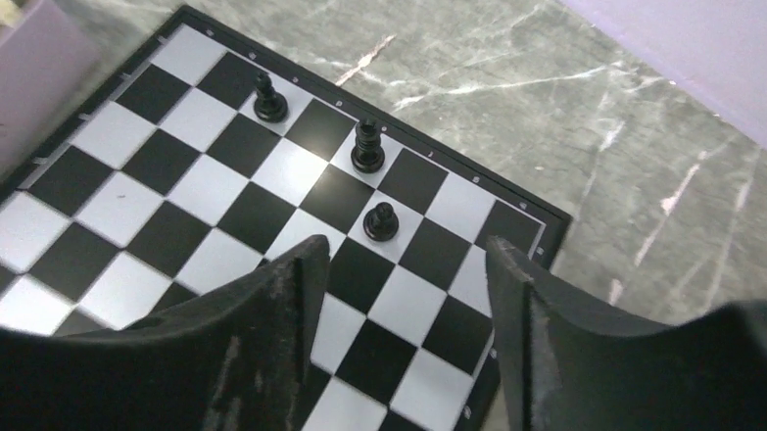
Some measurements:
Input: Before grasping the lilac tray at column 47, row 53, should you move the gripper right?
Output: No.
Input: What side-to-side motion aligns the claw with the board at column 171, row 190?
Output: Left 5.2 in.
